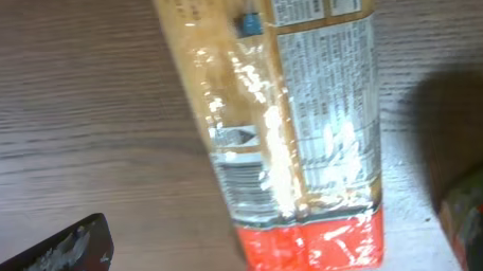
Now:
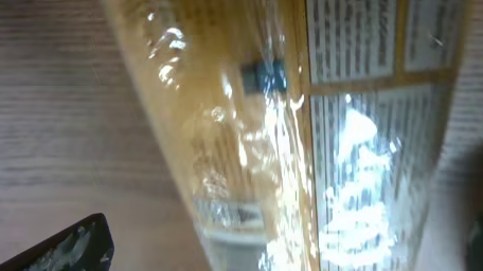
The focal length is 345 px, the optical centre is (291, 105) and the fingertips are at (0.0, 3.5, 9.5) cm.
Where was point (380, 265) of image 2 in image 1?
[349, 177]
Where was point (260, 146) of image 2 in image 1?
[249, 75]
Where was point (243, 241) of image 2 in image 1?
[245, 161]
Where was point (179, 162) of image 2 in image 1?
[197, 98]
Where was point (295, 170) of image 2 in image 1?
[275, 93]
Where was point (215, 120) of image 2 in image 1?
[219, 59]
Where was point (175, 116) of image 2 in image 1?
[193, 59]
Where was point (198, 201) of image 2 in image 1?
[211, 130]
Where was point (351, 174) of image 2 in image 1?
[311, 92]
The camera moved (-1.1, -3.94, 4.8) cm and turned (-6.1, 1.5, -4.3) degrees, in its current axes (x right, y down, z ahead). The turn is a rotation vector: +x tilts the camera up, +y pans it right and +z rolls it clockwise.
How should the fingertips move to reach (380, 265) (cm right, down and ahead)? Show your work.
In image 1: (349, 177)
Lens distortion: small
With the camera's turn undone = (349, 177) rotated by (6.1, -1.5, 4.3) degrees = (335, 143)
Disparity in y = 143 - 265 = -122 px
Pixels from centre = 143 - 105 = 38 px
Depth = (focal length · move down - pixels from centre · move ahead) / disparity = (345 · (-3.94) - 38 · 4.8) / (-122) = (-1359.3 - 182.4) / (-122) = -1541.7 / (-122) = 12.6 cm
Right of the camera = (x - centre x) · depth / focal length = (380 - 291) · 12.6 / 345 = 3.3 cm
Down from the camera = (y - centre y) · depth / focal length = (265 - 105) · 12.6 / 345 = 5.8 cm
From the fingertips = (right, down, depth) - fingertips = (3.3, 5.8, 12.6) - (0.0, 3.5, 9.5) = (3.3, 2.3, 3.1) cm
If I closed now, would that point be between the fingertips? no
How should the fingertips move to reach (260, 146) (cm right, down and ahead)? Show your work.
In image 1: (249, 75)
Lens distortion: small
With the camera's turn undone = (249, 75) rotated by (6.1, -1.5, 4.3) degrees = (243, 34)
Disparity in y = 34 - 146 = -112 px
Pixels from centre = 34 - 105 = -71 px
Depth = (focal length · move down - pixels from centre · move ahead) / disparity = (345 · (-3.94) - (-71) · 4.8) / (-112) = (-1359.3 - (-340.8)) / (-112) = -1018.5 / (-112) = 9.1 cm
Right of the camera = (x - centre x) · depth / focal length = (260 - 291) · 9.1 / 345 = -0.8 cm
Down from the camera = (y - centre y) · depth / focal length = (146 - 105) · 9.1 / 345 = 1.1 cm
From the fingertips = (right, down, depth) - fingertips = (-0.8, 1.1, 9.1) - (0.0, 3.5, 9.5) = (-0.8, -2.4, -0.4) cm
If I closed now, would that point be between the fingertips? no
